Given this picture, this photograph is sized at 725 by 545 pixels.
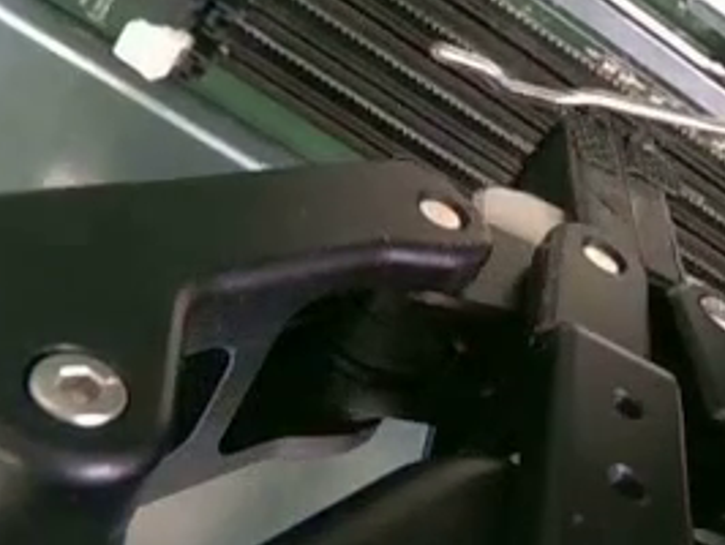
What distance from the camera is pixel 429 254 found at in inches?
4.13

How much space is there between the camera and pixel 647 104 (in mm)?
179

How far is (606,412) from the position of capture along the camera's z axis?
3.46 inches

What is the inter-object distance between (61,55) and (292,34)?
0.039 meters

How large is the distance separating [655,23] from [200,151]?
80mm

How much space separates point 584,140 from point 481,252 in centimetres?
4.2

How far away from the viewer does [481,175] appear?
19.4 centimetres

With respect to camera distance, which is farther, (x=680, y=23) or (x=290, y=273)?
(x=680, y=23)

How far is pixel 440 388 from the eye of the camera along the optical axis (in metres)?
0.113

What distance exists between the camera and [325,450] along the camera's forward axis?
0.112m

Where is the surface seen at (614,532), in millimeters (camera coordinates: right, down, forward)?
(18, 18, 75)

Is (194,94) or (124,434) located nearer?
(124,434)

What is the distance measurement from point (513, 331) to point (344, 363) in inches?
0.69

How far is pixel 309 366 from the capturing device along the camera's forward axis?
0.358 feet

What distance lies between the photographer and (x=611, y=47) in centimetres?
17.5

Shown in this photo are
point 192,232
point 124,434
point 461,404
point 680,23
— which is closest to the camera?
point 124,434

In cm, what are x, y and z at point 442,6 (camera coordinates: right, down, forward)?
(1.3, -4.3, 17.5)

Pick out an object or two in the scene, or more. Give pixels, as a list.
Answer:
- thin wire locking lever (565, 99)
